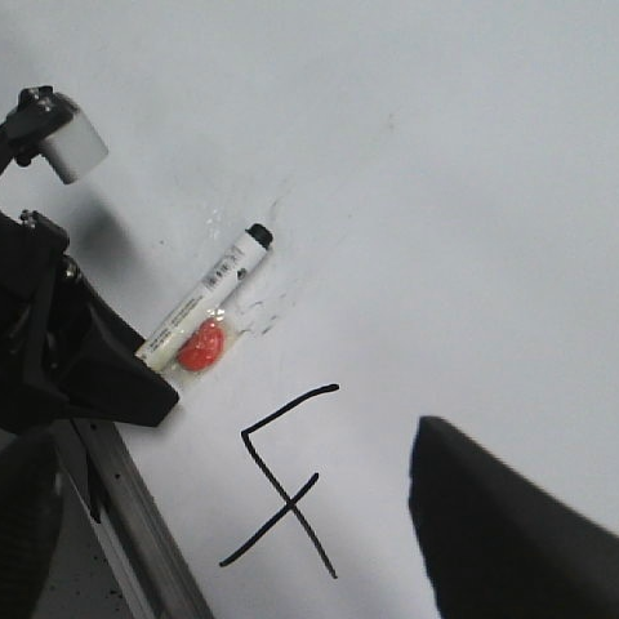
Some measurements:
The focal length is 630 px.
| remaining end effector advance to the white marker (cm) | 21 |
